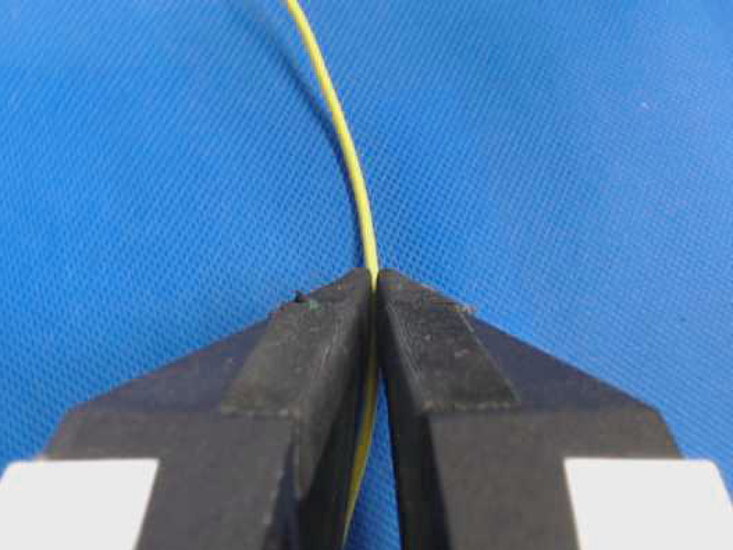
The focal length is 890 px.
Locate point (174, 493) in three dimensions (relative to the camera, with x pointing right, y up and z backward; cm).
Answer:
(-1.4, -1.6, -6.7)

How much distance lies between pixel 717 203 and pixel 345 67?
0.074m

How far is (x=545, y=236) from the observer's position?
0.157m

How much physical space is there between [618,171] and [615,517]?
0.108 m

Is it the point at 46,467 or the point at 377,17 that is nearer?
the point at 46,467

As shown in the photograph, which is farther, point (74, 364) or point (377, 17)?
point (377, 17)

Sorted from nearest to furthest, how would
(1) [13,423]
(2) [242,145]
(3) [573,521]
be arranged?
(3) [573,521] → (1) [13,423] → (2) [242,145]

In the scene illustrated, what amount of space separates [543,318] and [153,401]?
91 mm

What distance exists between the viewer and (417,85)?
6.33 inches

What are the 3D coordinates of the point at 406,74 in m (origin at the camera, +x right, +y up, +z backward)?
(0.007, 0.037, -0.161)

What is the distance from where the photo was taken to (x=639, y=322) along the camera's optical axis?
0.156 m

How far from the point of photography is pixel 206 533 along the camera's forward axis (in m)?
0.063

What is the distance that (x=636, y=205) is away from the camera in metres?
0.162

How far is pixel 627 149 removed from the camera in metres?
0.165

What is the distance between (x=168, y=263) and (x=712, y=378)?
0.313 ft

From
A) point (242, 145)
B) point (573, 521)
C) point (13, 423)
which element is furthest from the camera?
point (242, 145)

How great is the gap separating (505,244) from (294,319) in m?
0.052

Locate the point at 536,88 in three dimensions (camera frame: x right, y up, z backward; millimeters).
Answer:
(32, 35, -165)

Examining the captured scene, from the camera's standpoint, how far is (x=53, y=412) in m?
0.137

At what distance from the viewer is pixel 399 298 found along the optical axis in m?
0.133

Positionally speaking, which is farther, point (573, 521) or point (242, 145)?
point (242, 145)

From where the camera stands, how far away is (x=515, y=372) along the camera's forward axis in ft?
0.301

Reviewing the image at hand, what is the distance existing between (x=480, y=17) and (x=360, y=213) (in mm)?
48
